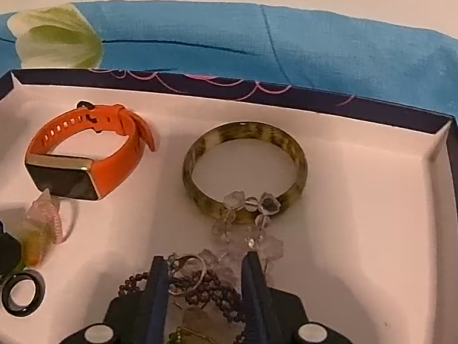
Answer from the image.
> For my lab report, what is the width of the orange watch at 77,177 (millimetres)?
66 mm
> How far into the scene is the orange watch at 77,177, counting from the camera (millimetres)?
168 mm
